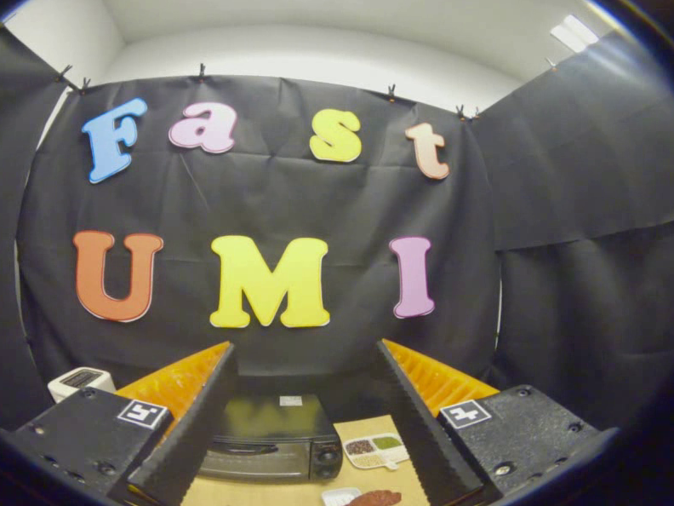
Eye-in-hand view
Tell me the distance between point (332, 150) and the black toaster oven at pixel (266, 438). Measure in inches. 37.0 in
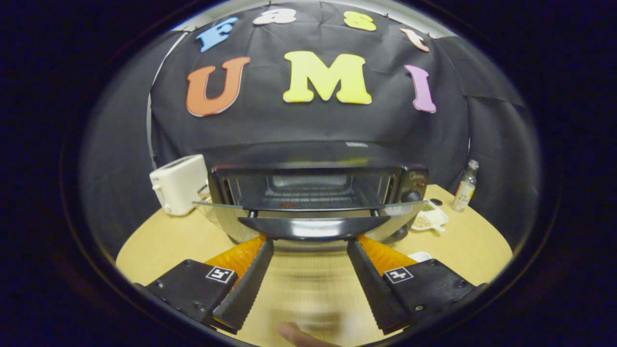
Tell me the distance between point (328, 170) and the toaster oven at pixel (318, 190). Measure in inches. 9.4 in
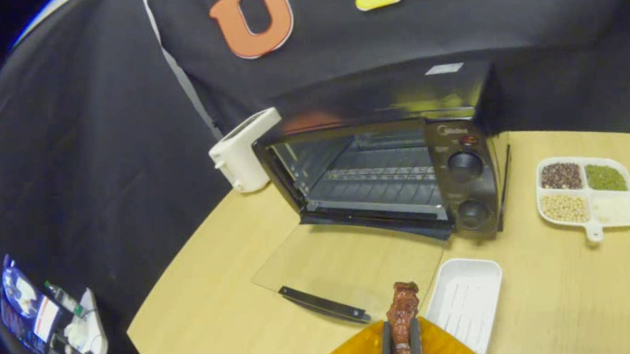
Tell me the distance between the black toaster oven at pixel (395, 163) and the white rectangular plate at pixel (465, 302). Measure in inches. 12.4 in
